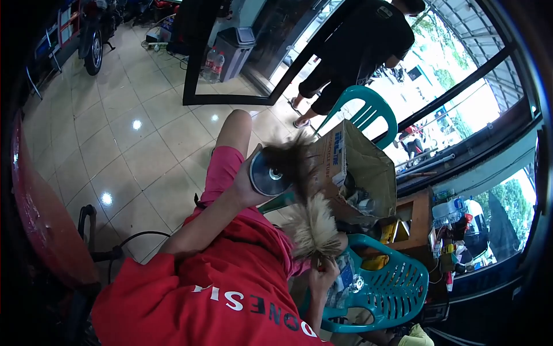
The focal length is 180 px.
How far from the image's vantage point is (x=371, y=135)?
122.70 inches

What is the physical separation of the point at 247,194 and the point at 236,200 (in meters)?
0.029

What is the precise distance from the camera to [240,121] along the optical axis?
634 mm

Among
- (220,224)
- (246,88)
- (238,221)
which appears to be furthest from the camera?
(246,88)

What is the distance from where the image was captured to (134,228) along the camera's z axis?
733 mm

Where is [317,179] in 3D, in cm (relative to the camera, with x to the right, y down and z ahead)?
(14.8, 3.9, 70.3)

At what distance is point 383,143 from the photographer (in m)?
0.838

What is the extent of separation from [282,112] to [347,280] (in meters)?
1.524

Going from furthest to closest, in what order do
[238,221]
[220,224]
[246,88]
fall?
[246,88]
[238,221]
[220,224]

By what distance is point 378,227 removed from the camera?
141.3cm

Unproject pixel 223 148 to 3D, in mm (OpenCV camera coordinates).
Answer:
(-187, -72, 567)

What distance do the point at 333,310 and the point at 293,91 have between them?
214.4 cm

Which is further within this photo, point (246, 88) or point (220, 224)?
point (246, 88)

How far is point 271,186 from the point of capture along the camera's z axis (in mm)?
422

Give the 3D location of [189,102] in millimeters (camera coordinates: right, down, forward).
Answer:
(-679, -505, 1128)

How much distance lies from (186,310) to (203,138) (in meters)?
1.176

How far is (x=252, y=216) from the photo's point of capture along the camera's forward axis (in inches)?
18.56

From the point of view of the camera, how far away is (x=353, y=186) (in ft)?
3.194

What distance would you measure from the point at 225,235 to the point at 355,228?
1.287 metres

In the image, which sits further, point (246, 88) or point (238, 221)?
point (246, 88)

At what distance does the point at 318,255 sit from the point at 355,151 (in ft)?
2.139

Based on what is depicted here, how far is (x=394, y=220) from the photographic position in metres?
1.395
